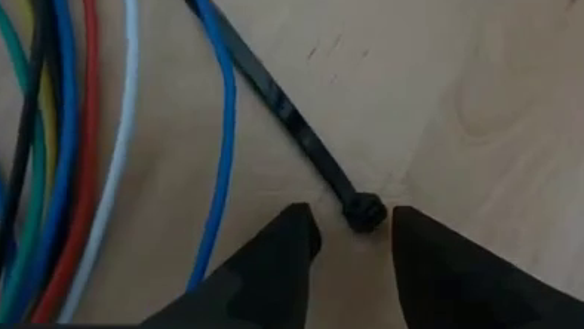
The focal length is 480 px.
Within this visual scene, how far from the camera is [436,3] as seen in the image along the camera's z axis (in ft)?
0.351

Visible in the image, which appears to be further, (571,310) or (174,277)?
(174,277)

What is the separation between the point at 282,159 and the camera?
9.9cm

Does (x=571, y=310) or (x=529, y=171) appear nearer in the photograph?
(x=571, y=310)

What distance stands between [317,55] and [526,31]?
0.171 ft

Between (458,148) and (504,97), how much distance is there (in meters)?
0.017

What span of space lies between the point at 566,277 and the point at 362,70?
0.068 m

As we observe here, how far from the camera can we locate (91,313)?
9.2 cm

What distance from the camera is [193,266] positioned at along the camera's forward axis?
96mm

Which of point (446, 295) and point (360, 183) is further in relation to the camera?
point (360, 183)

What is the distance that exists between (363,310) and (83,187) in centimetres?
6.1

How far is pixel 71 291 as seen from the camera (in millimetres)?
91

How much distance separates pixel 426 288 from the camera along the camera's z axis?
0.084 m

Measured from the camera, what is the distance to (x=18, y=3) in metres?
0.092

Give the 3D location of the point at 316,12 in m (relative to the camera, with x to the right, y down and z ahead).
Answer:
(0.005, -0.033, 0.102)

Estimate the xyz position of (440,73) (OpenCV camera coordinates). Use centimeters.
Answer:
(3.4, -2.1, 10.6)

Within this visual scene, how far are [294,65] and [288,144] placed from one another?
1.7 centimetres

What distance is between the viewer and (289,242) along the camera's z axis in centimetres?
8.5

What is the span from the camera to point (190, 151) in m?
0.096

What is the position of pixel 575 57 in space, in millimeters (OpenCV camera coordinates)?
(69, -26, 113)

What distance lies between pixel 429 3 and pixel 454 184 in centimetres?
4.1
